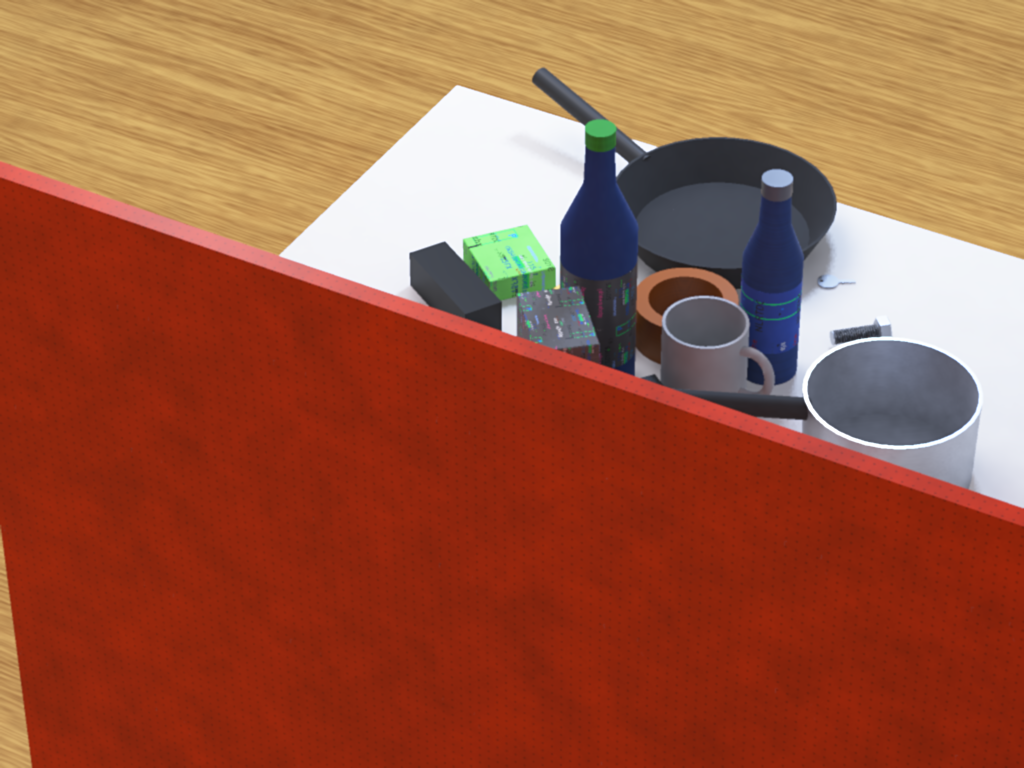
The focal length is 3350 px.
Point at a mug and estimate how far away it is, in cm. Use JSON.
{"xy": [709, 347], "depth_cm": 324.9}
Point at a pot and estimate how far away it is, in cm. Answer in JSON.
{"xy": [883, 405], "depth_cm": 329.8}
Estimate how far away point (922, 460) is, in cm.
313.3
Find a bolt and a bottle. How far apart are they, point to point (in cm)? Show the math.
Bolt: at (863, 332), depth ≈ 338.7 cm
Bottle: at (773, 282), depth ≈ 326.8 cm
Offset across the image ≈ 11.1 cm
Depth offset = 338.7 - 326.8 = 11.9 cm
Distance = √(offset across the image² + depth offset²) = √(11.1² + 11.9²) = 16.3 cm
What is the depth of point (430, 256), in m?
3.45
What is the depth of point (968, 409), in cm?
322.8
